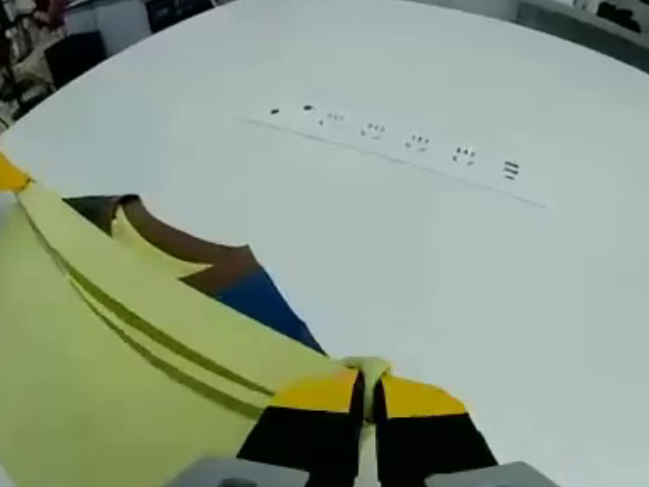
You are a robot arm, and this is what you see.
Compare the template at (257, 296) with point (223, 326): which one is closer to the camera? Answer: Point (223, 326), I think.
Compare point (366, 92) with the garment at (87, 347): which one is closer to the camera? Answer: The garment at (87, 347), I think.
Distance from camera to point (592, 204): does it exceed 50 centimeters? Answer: no
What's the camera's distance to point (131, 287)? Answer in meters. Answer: Roughly 0.189 meters from the viewpoint.
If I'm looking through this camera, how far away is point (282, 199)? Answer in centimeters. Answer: I'd say 25.6 centimeters.
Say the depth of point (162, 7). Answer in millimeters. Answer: Close to 1568 millimeters.
